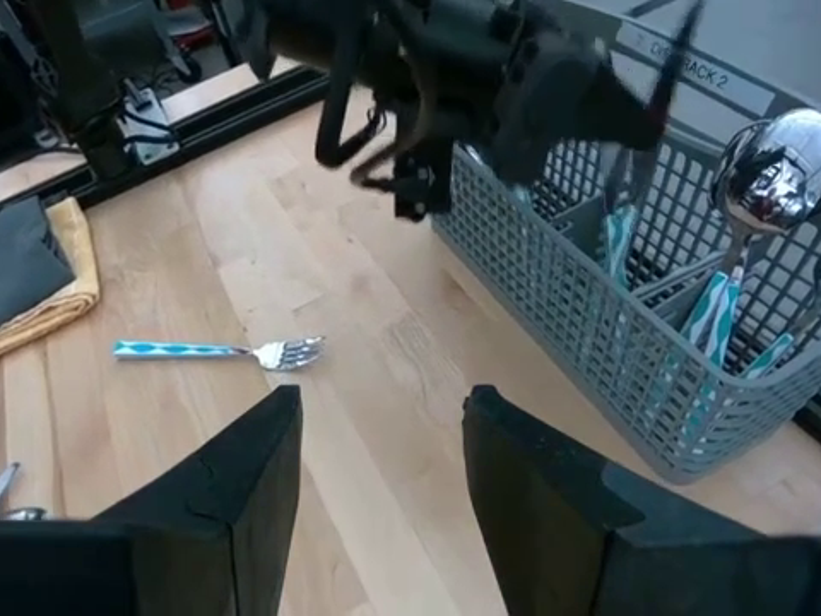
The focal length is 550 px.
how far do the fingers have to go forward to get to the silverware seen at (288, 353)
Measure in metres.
~0.344 metres
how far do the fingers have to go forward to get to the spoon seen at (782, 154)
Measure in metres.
~0.165 metres
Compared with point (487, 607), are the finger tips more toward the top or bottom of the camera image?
Top
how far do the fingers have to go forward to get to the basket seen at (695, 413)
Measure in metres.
~0.159 metres
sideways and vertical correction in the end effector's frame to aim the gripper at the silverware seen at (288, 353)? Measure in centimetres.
4.9 centimetres to the left / 14.9 centimetres down
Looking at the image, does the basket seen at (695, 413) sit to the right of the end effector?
Yes
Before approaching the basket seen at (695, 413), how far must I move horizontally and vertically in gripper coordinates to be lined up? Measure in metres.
0.183 metres to the right / 0.098 metres down
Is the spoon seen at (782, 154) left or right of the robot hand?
Right
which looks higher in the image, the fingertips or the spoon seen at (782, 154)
The spoon seen at (782, 154)
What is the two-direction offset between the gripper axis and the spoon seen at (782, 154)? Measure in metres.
0.197 metres to the right / 0.035 metres up
